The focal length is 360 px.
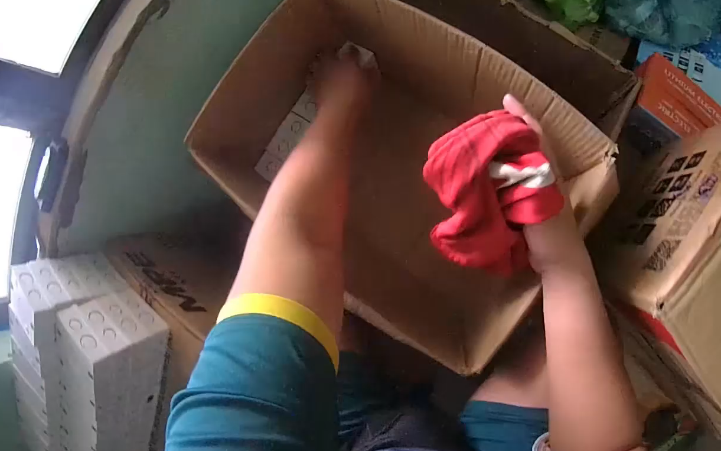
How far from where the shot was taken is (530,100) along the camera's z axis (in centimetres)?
38.3

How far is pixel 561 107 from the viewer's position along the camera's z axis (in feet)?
1.139

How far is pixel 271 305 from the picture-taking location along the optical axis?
0.805 feet

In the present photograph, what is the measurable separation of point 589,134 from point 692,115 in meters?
0.342

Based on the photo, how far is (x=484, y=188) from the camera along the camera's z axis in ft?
0.877

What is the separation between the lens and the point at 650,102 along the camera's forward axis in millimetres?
440

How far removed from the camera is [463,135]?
0.855ft

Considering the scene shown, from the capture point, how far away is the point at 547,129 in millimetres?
402

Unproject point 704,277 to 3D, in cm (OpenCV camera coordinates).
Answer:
(29.4, 4.4, 20.7)

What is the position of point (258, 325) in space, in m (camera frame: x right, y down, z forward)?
(-0.069, 0.065, 0.230)

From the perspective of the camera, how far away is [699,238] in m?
0.225

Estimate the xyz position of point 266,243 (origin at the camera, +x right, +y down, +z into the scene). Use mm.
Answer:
(-79, 14, 298)

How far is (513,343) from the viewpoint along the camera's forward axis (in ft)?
1.476
